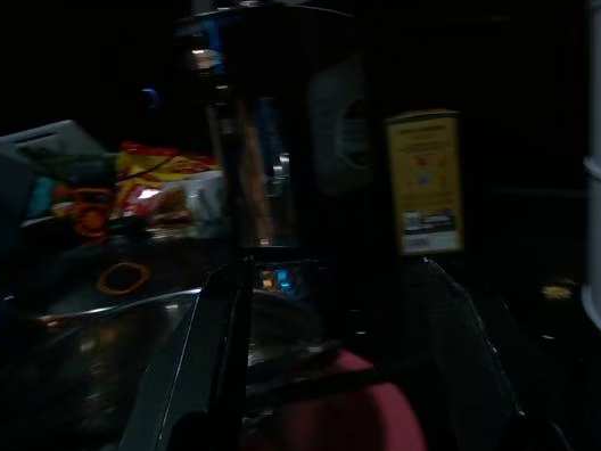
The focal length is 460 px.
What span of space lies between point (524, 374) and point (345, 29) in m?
0.396

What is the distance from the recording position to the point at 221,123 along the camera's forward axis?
393 mm

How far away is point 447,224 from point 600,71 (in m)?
0.215

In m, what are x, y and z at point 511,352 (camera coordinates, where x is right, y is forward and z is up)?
(0.034, 0.076, -0.021)

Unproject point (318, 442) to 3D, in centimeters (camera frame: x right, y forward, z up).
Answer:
(0.8, 20.6, -9.5)

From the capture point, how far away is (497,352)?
0.248 ft

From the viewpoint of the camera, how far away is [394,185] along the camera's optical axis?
1.500ft

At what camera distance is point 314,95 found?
0.396 metres

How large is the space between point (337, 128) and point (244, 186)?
0.101 meters

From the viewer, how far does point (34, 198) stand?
2.324 feet

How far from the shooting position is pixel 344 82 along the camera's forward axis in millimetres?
409

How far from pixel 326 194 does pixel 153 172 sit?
1.224 ft

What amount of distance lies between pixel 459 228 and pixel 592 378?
0.217 meters

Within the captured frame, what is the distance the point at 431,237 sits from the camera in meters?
0.463

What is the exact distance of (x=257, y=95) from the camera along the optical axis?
1.236 feet

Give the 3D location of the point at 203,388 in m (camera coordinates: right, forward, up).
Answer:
(-0.015, 0.071, -0.025)

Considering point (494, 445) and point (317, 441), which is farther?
point (317, 441)

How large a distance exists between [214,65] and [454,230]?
0.911 ft

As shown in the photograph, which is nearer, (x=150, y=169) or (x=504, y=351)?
(x=504, y=351)

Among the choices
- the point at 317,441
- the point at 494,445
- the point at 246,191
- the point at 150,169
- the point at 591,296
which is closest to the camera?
the point at 494,445

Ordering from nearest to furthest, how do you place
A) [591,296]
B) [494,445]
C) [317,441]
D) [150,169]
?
[494,445] < [317,441] < [591,296] < [150,169]

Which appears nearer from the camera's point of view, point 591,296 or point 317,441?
point 317,441

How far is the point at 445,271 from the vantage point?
0.096 metres
